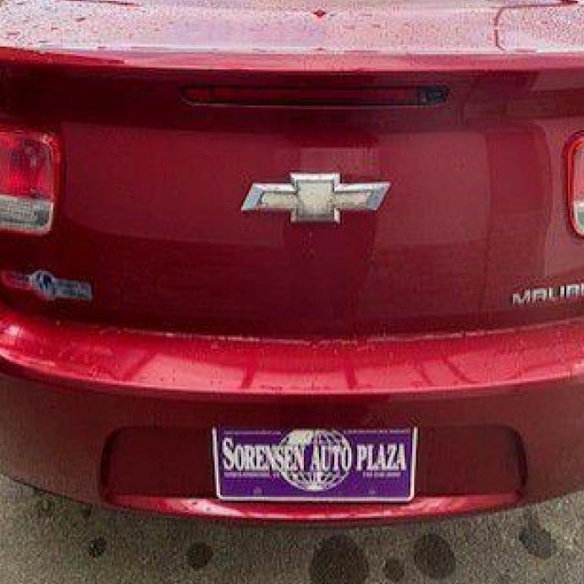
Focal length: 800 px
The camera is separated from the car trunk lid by 1.21 m.
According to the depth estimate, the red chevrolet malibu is 1.24 m from the camera.
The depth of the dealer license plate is 1.37 m.
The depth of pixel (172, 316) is 1.33 m.
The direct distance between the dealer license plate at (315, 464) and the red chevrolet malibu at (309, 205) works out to 0.46 m.
